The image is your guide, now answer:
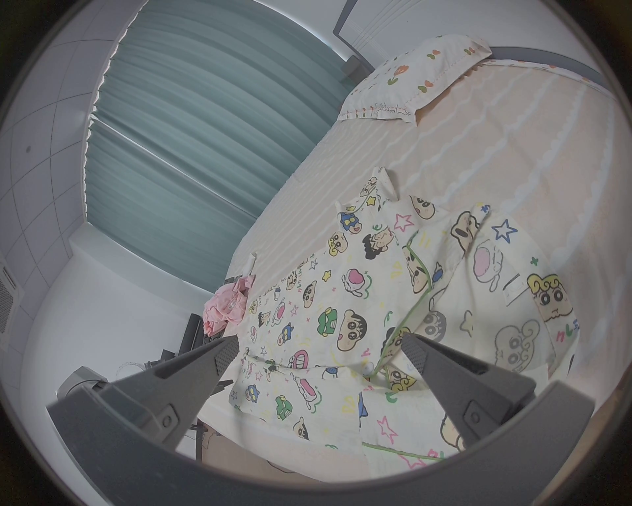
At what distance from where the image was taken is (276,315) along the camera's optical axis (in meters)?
0.380

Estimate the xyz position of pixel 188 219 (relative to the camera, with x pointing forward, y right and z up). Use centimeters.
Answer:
(163.2, -143.8, 37.5)

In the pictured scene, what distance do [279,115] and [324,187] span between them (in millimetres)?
1139

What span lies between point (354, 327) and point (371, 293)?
0.052 metres

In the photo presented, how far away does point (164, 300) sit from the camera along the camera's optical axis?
1903 millimetres

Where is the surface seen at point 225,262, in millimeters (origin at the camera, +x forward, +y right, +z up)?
(2087, -1182, -117)

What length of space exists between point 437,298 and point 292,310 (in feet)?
0.927

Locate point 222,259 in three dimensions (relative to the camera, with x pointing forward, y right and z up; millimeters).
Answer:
(2051, -1221, -86)

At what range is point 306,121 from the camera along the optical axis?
120.6 cm

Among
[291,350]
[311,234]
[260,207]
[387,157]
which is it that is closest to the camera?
[291,350]

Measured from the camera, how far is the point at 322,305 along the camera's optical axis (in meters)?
0.289

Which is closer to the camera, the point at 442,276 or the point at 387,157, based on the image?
the point at 442,276

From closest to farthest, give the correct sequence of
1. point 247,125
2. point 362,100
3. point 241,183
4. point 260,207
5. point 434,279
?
point 434,279 < point 362,100 < point 247,125 < point 241,183 < point 260,207

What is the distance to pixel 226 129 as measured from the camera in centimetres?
114.6

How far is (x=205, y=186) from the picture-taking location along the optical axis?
1.439 metres

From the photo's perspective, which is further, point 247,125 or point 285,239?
point 247,125

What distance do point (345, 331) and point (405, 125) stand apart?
0.474 meters

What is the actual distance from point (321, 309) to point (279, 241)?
1.312 feet

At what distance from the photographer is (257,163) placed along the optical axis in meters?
1.383

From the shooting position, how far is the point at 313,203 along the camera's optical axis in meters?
0.551

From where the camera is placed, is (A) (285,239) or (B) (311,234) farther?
(A) (285,239)

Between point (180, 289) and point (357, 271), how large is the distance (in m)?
2.879

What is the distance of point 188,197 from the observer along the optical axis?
1.472 meters
